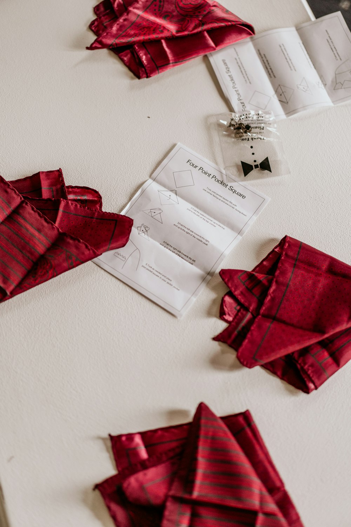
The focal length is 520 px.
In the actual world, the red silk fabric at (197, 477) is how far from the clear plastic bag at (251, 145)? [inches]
17.5
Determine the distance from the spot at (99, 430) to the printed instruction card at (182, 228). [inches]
10.9
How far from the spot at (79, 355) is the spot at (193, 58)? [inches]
18.3
